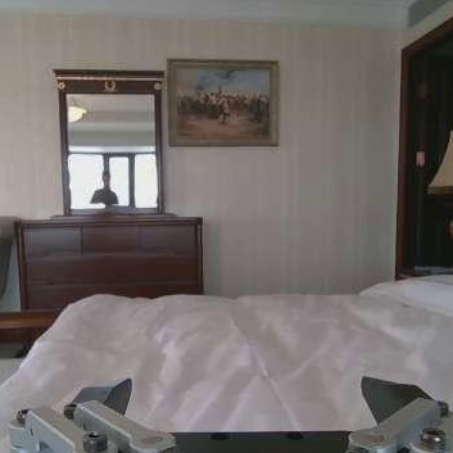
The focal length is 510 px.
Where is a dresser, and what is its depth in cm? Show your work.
Location: (136, 256)
Opposite edges: (18, 265), (200, 253)
Size in the image = sqrt((200 - 18)^2 + (265 - 253)^2) = 182 px
Physical size ≈ 113.8 cm
Depth = focal length * physical size / size in the image = 510 * 113.8 / 182 = 318.9 cm
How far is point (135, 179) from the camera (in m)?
3.630
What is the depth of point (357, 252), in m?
3.952
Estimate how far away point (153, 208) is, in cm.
367.0
